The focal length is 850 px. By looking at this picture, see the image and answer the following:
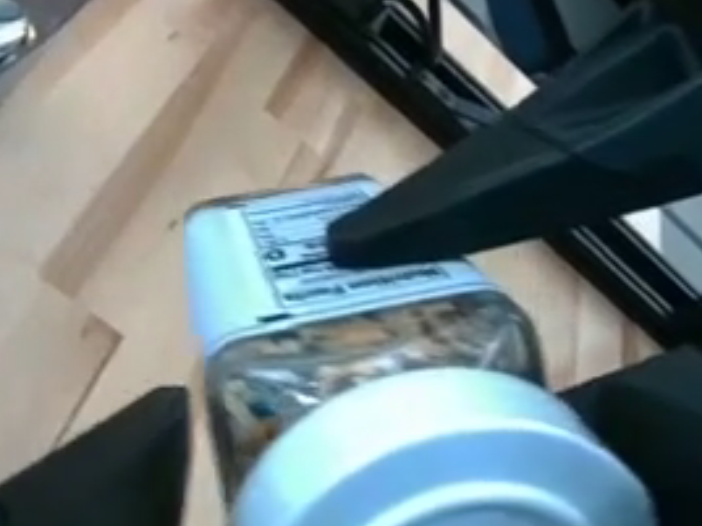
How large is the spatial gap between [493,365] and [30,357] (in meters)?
0.255

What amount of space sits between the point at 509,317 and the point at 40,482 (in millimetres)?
59

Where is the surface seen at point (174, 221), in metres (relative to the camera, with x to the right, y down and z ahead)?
(-0.083, -0.020, 0.394)

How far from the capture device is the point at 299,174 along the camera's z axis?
1.550 ft

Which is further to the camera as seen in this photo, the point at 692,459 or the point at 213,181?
the point at 213,181

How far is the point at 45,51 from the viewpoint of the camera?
15.44 inches

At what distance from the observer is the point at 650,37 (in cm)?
13.9

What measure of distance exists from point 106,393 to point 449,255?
24.0cm

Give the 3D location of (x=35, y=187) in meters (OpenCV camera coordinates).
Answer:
(-0.133, -0.032, 0.352)

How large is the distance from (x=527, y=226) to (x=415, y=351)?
31 mm

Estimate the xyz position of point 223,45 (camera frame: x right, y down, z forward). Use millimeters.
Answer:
(-73, -124, 483)

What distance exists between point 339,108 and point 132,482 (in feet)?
1.515

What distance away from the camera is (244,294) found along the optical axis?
0.112m

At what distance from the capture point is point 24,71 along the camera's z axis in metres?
0.377

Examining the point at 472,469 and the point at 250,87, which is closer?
the point at 472,469

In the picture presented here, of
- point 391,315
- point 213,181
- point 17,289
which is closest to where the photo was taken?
point 391,315

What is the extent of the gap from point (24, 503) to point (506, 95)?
2.100 ft

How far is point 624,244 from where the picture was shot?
0.659m

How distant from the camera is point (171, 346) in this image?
14.10 inches

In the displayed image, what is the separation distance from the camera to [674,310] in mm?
659

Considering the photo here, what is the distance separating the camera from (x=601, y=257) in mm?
626

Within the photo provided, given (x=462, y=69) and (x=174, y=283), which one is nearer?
(x=174, y=283)

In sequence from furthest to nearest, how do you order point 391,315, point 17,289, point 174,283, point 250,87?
1. point 250,87
2. point 174,283
3. point 17,289
4. point 391,315
